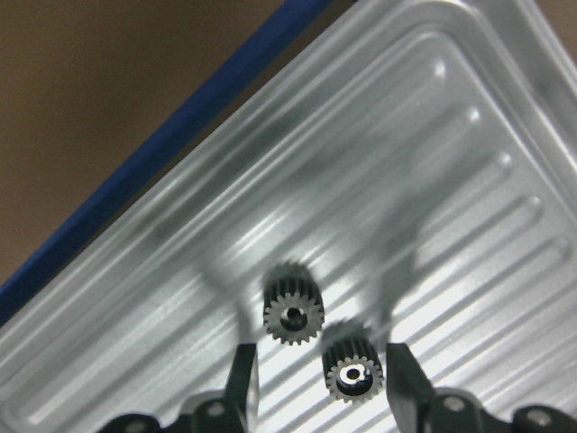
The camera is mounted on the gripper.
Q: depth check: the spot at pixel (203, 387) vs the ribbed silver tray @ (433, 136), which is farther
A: The spot at pixel (203, 387) is further away.
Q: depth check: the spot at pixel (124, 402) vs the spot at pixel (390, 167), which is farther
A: The spot at pixel (124, 402) is further away.
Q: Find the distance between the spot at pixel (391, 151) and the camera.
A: 14 cm from the camera.
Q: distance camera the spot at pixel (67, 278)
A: I'd estimate 15 cm.
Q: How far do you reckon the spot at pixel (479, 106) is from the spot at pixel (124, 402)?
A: Estimated: 17 cm.
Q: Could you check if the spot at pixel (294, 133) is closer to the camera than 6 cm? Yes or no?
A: no
